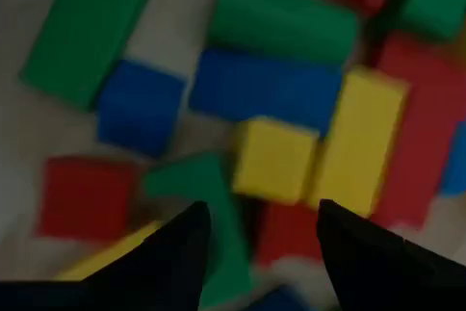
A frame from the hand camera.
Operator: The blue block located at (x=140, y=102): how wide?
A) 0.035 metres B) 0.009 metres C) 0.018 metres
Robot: A)
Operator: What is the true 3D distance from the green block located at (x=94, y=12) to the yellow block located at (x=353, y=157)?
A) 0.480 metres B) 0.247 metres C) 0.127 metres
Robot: C)
